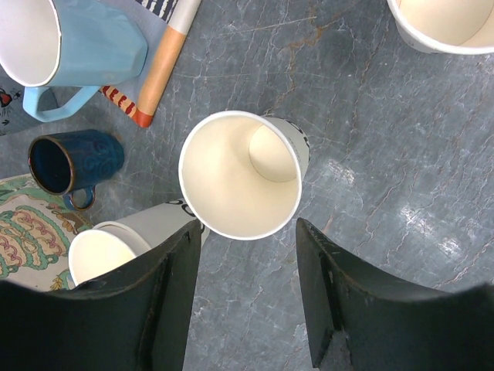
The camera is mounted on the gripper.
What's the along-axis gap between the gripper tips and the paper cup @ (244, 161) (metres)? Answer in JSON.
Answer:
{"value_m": 0.127}
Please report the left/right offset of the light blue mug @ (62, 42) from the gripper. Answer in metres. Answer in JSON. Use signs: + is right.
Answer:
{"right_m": -0.136}
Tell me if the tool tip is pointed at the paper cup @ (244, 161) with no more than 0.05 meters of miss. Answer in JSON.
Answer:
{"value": false}
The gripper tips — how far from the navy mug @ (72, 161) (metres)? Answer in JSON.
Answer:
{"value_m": 0.237}
